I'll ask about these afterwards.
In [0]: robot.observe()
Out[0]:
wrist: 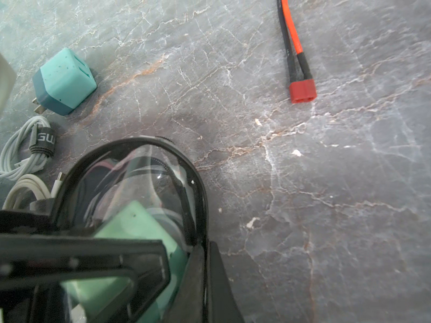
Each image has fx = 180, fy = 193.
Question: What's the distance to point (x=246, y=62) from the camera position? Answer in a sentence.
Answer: From the lens, point (x=246, y=62) is about 13.5 cm away.

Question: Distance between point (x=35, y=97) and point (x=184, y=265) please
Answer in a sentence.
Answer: Going straight from point (x=35, y=97) to point (x=184, y=265) covers 25.2 cm.

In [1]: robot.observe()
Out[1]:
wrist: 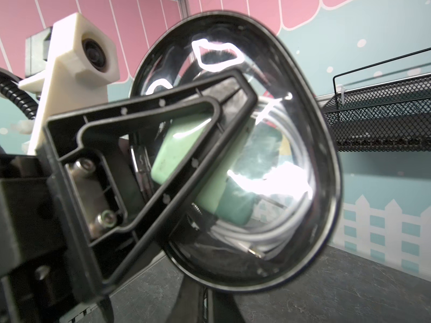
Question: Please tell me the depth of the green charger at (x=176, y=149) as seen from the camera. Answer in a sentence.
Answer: The camera sees the green charger at (x=176, y=149) at a depth of 7.2 cm.

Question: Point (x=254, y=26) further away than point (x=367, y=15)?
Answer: No.

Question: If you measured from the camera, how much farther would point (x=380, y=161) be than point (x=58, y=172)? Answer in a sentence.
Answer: The additional distance from the camera to point (x=380, y=161), beyond point (x=58, y=172), is 43.1 cm.

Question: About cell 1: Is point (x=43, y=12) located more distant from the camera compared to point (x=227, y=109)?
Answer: Yes.

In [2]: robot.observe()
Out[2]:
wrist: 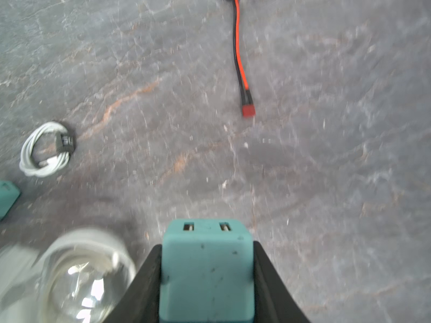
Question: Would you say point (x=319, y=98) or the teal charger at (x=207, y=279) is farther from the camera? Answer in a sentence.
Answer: When point (x=319, y=98) and the teal charger at (x=207, y=279) are compared by camera distance, the farther is point (x=319, y=98).

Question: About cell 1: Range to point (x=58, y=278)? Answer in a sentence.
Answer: Measured from the camera, point (x=58, y=278) is 5.9 cm away.

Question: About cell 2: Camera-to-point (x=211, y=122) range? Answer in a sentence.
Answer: The scene depth at point (x=211, y=122) is 21.1 cm.

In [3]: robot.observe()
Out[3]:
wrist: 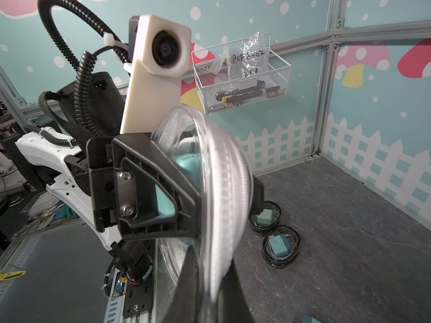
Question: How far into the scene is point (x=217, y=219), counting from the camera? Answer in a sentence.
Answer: In camera coordinates, point (x=217, y=219) has a depth of 6.8 cm.

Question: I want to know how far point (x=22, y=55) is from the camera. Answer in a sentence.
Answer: The estimated depth of point (x=22, y=55) from the camera is 44.6 cm.

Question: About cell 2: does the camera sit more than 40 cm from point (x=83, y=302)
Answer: No.

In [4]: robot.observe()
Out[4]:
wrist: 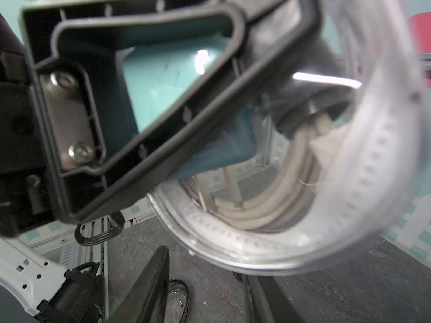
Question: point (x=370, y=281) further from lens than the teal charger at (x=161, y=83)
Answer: Yes.

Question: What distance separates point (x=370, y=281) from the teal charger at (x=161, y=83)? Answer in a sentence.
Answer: Measured point to point, point (x=370, y=281) and the teal charger at (x=161, y=83) are 61.8 cm apart.

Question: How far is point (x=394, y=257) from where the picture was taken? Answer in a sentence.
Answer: The depth of point (x=394, y=257) is 50.1 cm.

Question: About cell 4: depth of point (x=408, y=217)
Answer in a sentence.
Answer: In camera coordinates, point (x=408, y=217) has a depth of 52.3 cm.

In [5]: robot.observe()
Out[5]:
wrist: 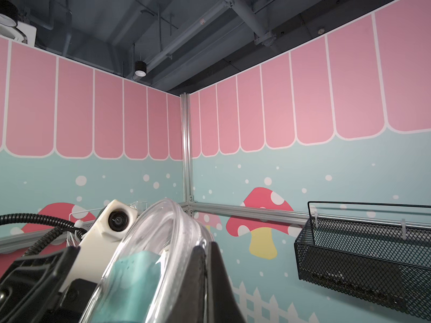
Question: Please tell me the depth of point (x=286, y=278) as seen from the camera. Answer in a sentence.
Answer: In camera coordinates, point (x=286, y=278) has a depth of 62.2 cm.

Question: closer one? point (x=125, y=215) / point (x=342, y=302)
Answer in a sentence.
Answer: Point (x=125, y=215) and point (x=342, y=302) differ in depth, and the closer of them is point (x=125, y=215).

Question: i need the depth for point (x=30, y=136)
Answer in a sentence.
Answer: The camera sees point (x=30, y=136) at a depth of 47.2 cm.

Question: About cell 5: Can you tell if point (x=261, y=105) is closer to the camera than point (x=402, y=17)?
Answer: No.

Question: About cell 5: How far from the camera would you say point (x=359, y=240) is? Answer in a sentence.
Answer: In camera coordinates, point (x=359, y=240) has a depth of 47.9 cm.

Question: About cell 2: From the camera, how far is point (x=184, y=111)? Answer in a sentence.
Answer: The camera's distance to point (x=184, y=111) comes out to 21.5 cm.

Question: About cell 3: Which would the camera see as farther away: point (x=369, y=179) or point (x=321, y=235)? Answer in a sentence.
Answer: Of point (x=369, y=179) and point (x=321, y=235), the one farther from the camera is point (x=369, y=179).

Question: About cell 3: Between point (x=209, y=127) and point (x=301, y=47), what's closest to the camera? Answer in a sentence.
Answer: Comparing point (x=209, y=127) with point (x=301, y=47), the nearer to the camera is point (x=209, y=127).

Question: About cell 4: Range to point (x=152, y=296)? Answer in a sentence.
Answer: In camera coordinates, point (x=152, y=296) has a depth of 7.3 cm.

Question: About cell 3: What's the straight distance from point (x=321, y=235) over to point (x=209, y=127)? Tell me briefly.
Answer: Straight-line distance, point (x=321, y=235) to point (x=209, y=127): 57.2 cm.

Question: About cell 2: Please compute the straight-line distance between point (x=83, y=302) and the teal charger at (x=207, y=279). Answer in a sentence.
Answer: Going straight from point (x=83, y=302) to the teal charger at (x=207, y=279) covers 16.4 cm.

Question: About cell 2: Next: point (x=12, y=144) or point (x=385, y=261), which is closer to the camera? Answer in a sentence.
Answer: Between point (x=12, y=144) and point (x=385, y=261), the lens is nearest to point (x=385, y=261).

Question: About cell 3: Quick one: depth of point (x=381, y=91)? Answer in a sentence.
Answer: Relative to the camera, point (x=381, y=91) sits at a depth of 56.4 cm.

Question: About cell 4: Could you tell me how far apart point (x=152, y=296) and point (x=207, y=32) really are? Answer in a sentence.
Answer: Measured point to point, point (x=152, y=296) and point (x=207, y=32) are 9.0 cm apart.

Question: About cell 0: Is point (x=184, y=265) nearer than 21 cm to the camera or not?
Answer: Yes.

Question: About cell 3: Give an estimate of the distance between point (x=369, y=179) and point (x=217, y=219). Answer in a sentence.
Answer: The real-world distance between point (x=369, y=179) and point (x=217, y=219) is approximately 81.3 cm.

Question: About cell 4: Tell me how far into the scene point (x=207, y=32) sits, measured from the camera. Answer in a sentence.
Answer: In camera coordinates, point (x=207, y=32) has a depth of 4.6 cm.

